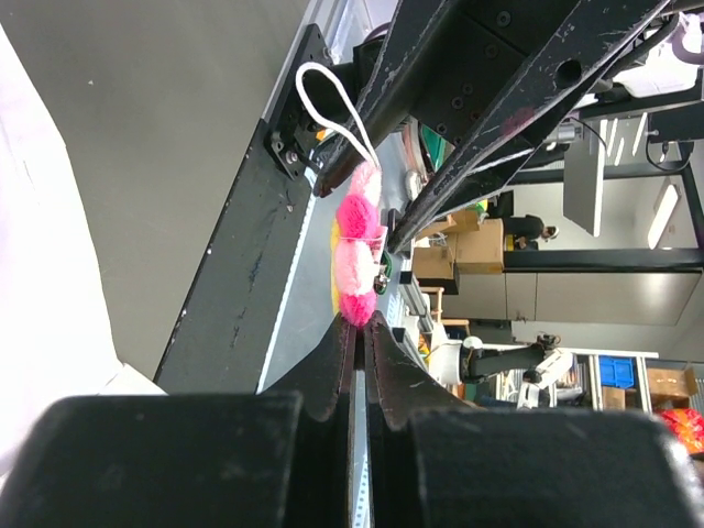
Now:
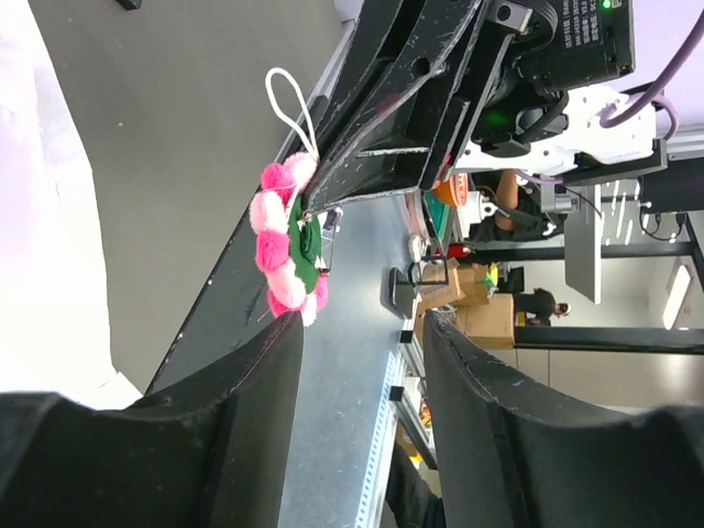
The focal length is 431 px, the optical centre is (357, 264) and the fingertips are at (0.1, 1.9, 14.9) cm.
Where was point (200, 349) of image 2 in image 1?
[206, 323]
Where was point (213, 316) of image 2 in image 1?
[216, 286]
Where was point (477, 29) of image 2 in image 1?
out of view
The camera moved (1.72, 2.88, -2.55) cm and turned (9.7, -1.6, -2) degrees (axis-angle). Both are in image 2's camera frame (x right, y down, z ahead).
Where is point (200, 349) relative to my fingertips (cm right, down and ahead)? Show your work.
Same point in image 1: (206, 323)
Lens distortion: small
Corrected for the turn = (206, 323) rotated by (-9.7, 1.6, 2) degrees = (211, 394)
Shift in y = 394 - 349 = 45 px
Pixels from centre = 394 - 264 = 130 px
Depth = (focal length * move down - pixels from centre * move ahead) / shift = (431 * 2.88 - 130 * (-2.55)) / 45 = (1241.28 - (-331.5)) / 45 = 1572.78 / 45 = 35.0 cm
Right of the camera = (x - centre x) * depth / focal length = (200 - 357) * 35.0 / 431 = -12.7 cm
Down from the camera = (y - centre y) * depth / focal length = (349 - 264) * 35.0 / 431 = 6.9 cm
Offset = (right, down, depth) - fingertips = (-12.7, 6.9, 35.0) - (0.1, 1.9, 14.9) = (-12.8, 5.0, 20.1) cm
Would the fingertips close on that exact spot? no
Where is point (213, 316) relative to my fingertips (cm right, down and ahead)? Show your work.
Same point in image 1: (216, 286)
Lens distortion: small
Corrected for the turn = (216, 286) rotated by (-9.7, 1.6, 2) degrees = (224, 355)
Shift in y = 355 - 316 = 39 px
Pixels from centre = 355 - 264 = 91 px
Depth = (focal length * move down - pixels from centre * move ahead) / shift = (431 * 2.88 - 91 * (-2.55)) / 39 = (1241.28 - (-232.05)) / 39 = 1473.33 / 39 = 37.8 cm
Right of the camera = (x - centre x) * depth / focal length = (213 - 357) * 37.8 / 431 = -12.6 cm
Down from the camera = (y - centre y) * depth / focal length = (316 - 264) * 37.8 / 431 = 4.6 cm
Offset = (right, down, depth) - fingertips = (-12.6, 4.6, 37.8) - (0.1, 1.9, 14.9) = (-12.7, 2.7, 22.9) cm
Would the fingertips close on that exact spot? no
